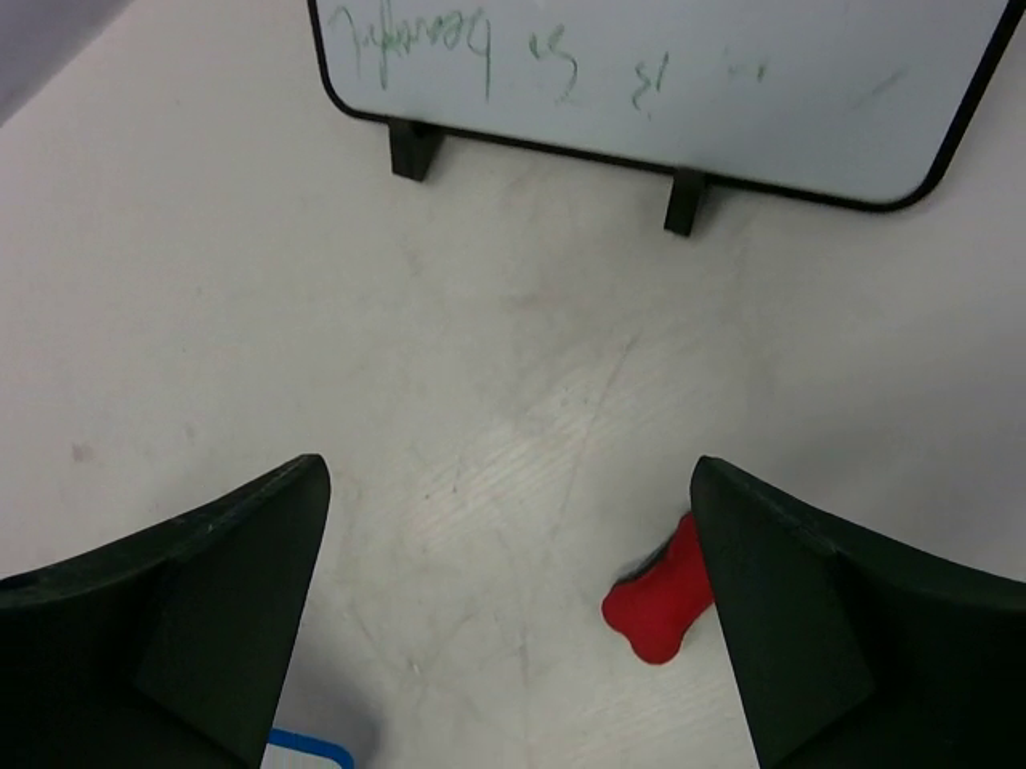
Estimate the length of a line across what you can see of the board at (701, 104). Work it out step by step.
True size ≈ 29.2 cm
Edge pixels: (337, 104), (975, 104)
Apparent size = 975 - 337 = 638 px
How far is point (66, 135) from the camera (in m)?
0.446
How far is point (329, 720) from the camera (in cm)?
34.9
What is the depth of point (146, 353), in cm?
40.9
